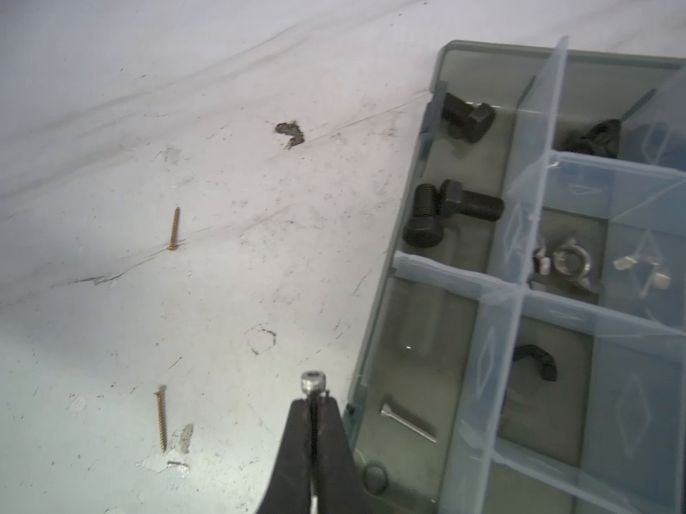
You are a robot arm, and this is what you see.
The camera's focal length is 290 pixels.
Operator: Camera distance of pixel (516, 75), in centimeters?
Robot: 20.6
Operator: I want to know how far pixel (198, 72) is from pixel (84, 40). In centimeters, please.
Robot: 18.8
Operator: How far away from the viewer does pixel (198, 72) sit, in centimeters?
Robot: 28.6
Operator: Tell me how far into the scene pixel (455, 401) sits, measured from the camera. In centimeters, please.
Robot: 19.3
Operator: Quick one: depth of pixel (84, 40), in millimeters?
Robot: 320
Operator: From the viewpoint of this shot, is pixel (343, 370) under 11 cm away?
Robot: no
